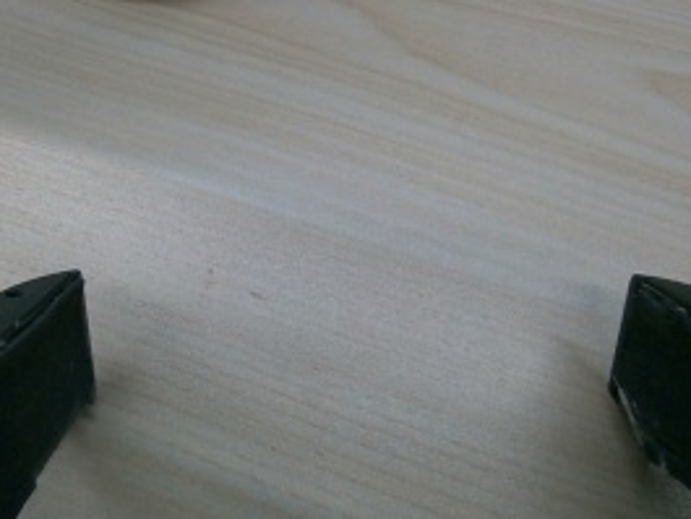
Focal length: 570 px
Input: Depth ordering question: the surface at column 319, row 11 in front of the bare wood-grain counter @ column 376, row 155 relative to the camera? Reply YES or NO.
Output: NO
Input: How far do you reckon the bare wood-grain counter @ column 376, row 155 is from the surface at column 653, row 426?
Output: 72 millimetres
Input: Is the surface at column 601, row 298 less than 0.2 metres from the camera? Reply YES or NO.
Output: YES
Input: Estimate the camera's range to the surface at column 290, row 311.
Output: 107 millimetres
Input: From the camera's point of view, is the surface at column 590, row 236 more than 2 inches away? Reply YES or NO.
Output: YES
